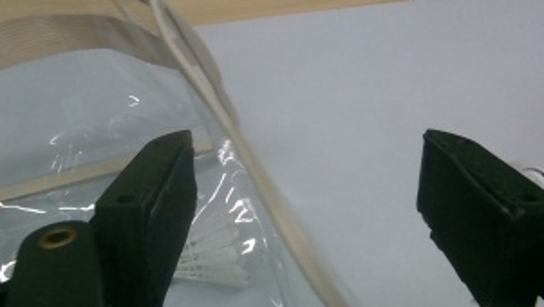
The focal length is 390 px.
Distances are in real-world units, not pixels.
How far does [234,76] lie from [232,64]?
0.014m

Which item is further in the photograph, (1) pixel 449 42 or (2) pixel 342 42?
(1) pixel 449 42

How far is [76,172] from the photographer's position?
1.031 ft

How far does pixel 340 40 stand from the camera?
16.71 inches

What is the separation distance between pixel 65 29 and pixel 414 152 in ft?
1.055

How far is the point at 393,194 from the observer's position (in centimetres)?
37.2

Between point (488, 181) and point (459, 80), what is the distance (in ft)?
1.360

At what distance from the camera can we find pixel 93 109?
33.8 centimetres

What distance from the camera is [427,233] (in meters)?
0.365

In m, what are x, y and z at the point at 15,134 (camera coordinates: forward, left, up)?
(0.312, 0.207, 0.015)

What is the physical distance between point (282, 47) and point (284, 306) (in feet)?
0.812

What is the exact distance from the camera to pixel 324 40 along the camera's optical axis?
420 mm

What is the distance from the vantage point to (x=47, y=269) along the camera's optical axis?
2.38 inches

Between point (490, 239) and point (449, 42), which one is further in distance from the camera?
point (449, 42)

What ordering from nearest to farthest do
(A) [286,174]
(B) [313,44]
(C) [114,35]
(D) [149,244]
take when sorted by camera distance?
(D) [149,244] → (C) [114,35] → (A) [286,174] → (B) [313,44]

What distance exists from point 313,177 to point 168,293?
15.5cm

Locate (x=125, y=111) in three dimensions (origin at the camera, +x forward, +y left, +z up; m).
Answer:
(0.344, 0.129, 0.038)

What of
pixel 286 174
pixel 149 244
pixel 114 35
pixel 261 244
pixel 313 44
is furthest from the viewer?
pixel 313 44

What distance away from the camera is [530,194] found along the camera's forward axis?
0.072m

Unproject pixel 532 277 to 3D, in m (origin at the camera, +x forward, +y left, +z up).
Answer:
(0.071, -0.047, -0.022)

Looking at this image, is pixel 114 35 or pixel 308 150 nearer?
pixel 114 35

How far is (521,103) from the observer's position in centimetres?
45.0
